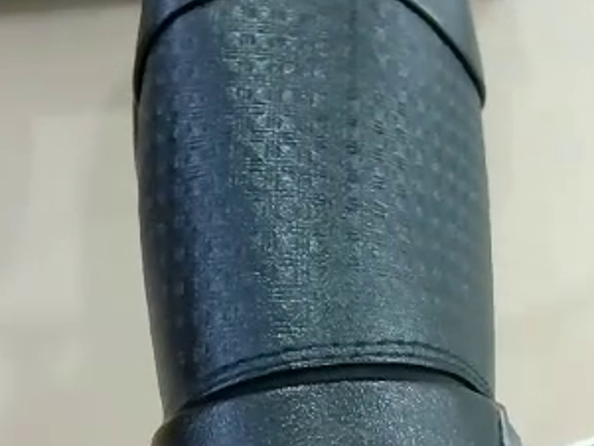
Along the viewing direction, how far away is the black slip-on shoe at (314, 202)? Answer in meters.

0.114

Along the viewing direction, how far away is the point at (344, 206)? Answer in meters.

0.115

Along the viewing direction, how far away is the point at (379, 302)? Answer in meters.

0.111

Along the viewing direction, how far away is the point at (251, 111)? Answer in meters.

0.119

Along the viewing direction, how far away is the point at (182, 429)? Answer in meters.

0.106

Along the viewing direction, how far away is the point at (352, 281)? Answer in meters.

0.111

